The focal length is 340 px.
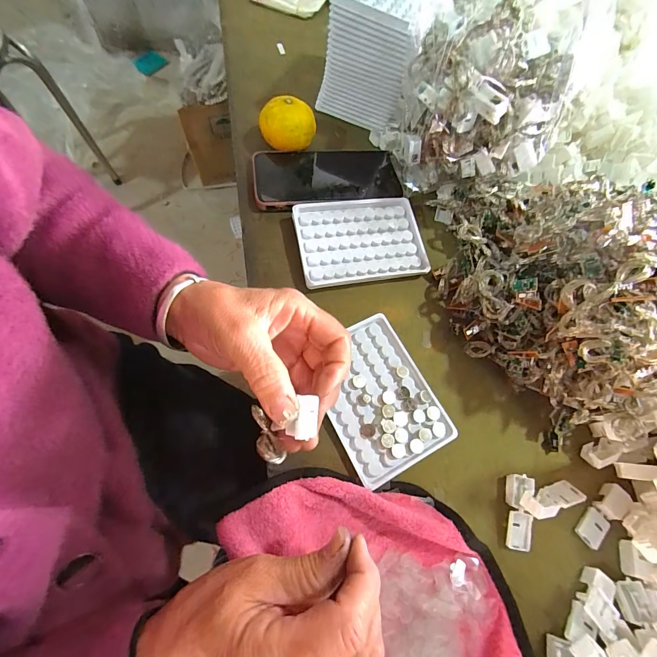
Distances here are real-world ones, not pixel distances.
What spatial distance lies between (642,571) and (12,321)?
0.468 metres

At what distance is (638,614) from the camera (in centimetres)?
25.2

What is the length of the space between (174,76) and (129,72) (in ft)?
0.828

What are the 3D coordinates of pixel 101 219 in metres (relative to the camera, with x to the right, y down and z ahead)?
(-0.175, -0.084, 0.261)

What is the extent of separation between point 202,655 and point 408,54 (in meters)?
0.506

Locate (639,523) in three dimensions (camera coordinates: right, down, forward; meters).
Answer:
(0.240, 0.150, 0.262)

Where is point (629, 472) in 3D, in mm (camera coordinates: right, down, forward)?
(252, 121, 283)

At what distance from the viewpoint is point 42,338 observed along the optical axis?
21.9 cm

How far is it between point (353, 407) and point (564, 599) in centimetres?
21.2

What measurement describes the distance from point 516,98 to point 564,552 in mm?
395

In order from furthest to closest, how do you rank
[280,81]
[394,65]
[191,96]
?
1. [191,96]
2. [280,81]
3. [394,65]

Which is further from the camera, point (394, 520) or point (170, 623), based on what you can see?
point (394, 520)

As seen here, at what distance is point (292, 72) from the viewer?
471mm

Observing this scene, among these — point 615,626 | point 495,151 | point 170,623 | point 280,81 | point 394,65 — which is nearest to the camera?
point 170,623

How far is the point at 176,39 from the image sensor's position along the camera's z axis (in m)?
1.425

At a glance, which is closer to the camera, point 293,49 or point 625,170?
point 625,170

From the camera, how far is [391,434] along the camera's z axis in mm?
283

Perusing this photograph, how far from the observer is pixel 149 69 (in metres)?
1.512

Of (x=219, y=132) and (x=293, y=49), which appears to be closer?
(x=293, y=49)

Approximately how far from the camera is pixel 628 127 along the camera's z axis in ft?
1.280

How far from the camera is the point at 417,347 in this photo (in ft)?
1.082

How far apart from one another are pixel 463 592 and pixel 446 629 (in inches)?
1.05

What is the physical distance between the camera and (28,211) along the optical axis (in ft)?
0.772
